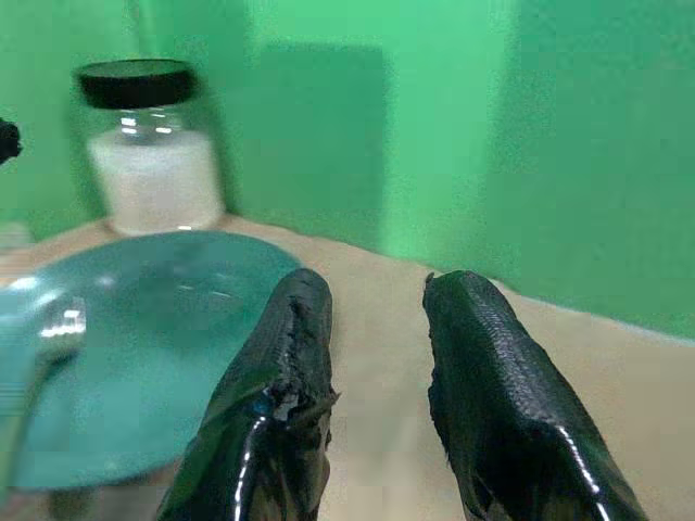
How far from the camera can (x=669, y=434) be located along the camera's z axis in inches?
9.95

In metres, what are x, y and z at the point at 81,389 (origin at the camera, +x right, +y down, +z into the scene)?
(-0.160, 0.080, 0.265)

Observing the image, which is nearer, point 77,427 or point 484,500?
point 484,500

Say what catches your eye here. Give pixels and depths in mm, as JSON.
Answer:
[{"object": "spoon", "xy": [45, 337], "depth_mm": 296}]

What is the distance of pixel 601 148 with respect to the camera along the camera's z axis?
29.3 centimetres

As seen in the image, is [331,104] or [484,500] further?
[331,104]

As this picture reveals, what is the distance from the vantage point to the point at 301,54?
36.8 centimetres

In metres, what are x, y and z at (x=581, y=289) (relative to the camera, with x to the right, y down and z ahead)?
(0.181, 0.026, 0.341)

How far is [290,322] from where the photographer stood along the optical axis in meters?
0.075

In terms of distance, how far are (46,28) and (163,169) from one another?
153 millimetres

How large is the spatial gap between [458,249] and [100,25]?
38.9 centimetres

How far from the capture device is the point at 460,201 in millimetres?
358

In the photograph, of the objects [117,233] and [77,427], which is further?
[117,233]

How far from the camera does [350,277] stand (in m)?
0.386

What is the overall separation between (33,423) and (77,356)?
0.177ft

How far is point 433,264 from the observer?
0.397 m

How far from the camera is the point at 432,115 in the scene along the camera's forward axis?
338 millimetres

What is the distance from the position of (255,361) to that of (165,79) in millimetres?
364
